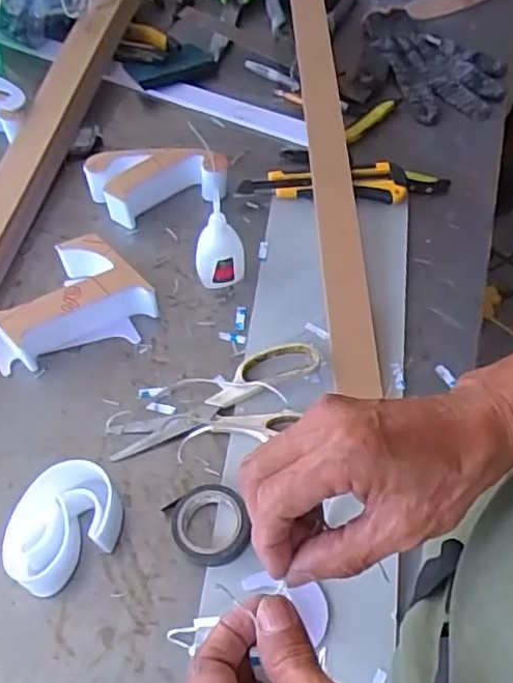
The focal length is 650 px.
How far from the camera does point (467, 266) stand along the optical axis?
0.635m

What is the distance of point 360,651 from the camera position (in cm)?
44.4

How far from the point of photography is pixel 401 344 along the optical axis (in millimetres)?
577

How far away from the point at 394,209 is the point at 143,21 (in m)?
0.410

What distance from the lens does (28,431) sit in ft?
1.760

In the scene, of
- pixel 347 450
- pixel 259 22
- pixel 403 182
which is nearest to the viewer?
pixel 347 450

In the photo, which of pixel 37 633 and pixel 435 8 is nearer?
pixel 37 633

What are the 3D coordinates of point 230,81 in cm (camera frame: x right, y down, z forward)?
(-3.0, -30.1, 76.3)

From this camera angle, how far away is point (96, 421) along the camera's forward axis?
0.539 m

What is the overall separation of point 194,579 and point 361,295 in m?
0.291

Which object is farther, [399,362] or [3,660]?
[399,362]

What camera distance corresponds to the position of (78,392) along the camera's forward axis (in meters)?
0.555

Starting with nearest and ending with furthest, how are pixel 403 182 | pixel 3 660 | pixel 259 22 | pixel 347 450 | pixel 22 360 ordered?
pixel 347 450
pixel 3 660
pixel 22 360
pixel 403 182
pixel 259 22

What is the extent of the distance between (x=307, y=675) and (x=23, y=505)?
0.264 metres

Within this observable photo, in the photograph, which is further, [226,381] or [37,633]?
[226,381]

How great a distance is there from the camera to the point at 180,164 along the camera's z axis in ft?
2.142

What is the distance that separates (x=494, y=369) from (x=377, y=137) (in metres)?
0.440

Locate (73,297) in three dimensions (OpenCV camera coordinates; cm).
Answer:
(-15.7, -3.7, 55.0)

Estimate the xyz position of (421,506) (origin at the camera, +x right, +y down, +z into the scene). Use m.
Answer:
(0.073, 0.074, 0.289)

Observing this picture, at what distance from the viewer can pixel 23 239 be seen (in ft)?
2.088

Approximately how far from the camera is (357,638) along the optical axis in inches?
17.54

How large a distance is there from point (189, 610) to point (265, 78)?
22.86 inches

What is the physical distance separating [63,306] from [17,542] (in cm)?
20.0
